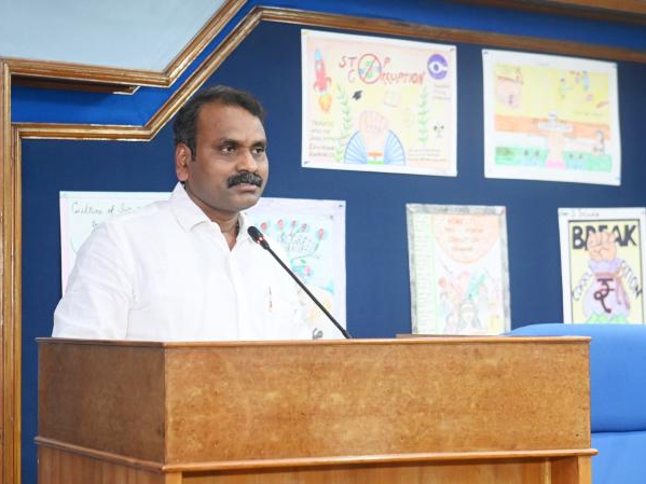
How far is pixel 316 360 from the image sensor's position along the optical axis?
5.41ft

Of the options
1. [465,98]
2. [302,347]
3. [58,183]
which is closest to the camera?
[302,347]

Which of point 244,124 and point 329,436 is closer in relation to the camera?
point 329,436

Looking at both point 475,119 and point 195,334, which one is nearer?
point 195,334

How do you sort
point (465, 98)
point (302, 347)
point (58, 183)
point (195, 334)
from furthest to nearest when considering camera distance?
1. point (465, 98)
2. point (58, 183)
3. point (195, 334)
4. point (302, 347)

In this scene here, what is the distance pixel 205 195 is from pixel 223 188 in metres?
0.06

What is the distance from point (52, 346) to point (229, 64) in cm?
158

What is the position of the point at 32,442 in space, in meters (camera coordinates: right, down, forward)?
(-0.77, 0.54, 2.98)

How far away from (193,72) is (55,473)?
1.55 m

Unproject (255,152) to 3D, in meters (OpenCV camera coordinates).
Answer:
(-0.16, -0.21, 2.56)

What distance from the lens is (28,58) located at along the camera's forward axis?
2848mm

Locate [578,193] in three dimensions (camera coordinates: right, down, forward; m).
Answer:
(0.90, -0.17, 3.92)

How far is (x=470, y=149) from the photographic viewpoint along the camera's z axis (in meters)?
3.74

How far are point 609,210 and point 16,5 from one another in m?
2.18

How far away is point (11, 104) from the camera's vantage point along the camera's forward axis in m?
2.94

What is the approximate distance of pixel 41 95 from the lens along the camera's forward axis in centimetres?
299

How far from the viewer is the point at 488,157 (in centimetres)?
377

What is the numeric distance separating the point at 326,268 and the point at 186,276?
3.32 feet

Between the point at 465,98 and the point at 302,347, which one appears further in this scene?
the point at 465,98

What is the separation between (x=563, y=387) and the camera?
1794 millimetres

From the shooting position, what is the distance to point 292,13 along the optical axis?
134 inches

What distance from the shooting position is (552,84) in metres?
3.89

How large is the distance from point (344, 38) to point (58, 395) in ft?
6.31
